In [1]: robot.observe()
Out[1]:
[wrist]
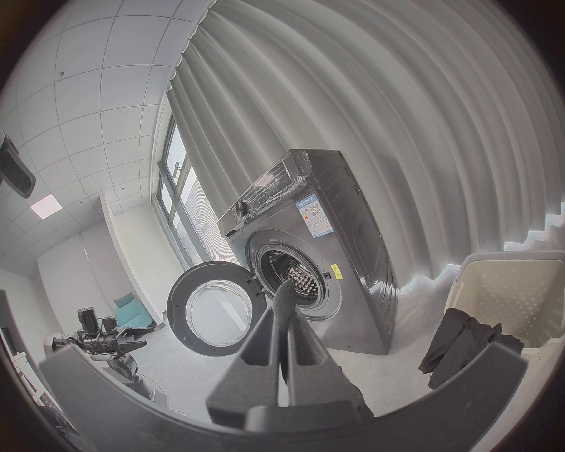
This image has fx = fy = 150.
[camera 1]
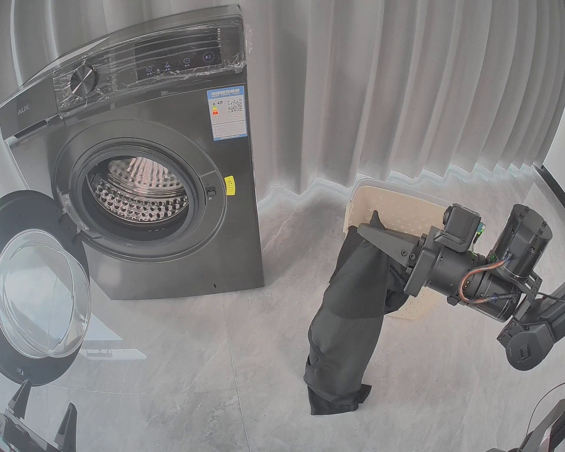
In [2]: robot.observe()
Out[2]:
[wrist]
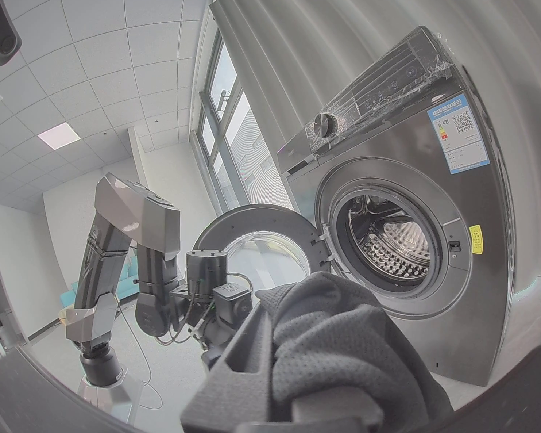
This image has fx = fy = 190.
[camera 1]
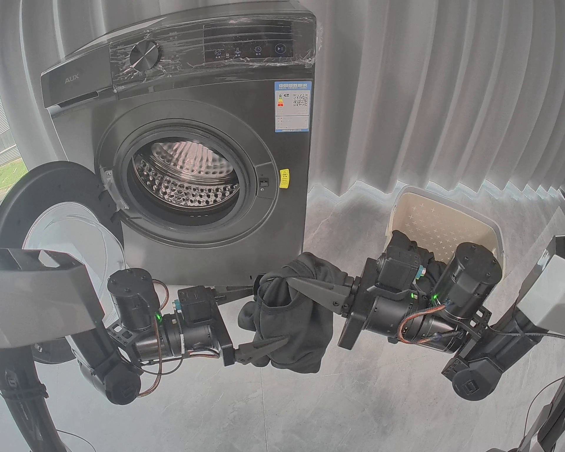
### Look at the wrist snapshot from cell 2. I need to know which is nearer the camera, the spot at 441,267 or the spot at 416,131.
The spot at 416,131

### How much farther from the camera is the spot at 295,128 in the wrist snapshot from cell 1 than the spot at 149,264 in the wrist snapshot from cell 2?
21.2 inches

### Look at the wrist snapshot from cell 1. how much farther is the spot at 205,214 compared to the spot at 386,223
Roughly 62.6 inches

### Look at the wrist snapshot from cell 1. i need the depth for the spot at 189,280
Roughly 22.4 inches

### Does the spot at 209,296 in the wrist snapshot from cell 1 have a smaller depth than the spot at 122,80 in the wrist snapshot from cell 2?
Yep

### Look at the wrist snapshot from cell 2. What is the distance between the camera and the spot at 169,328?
Roughly 8.9 inches

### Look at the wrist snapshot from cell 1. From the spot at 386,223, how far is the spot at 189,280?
Roughly 37.1 inches

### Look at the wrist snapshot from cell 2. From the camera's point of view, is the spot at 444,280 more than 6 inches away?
Yep

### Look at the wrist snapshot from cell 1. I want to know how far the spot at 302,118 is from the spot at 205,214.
Roughly 80.8 inches

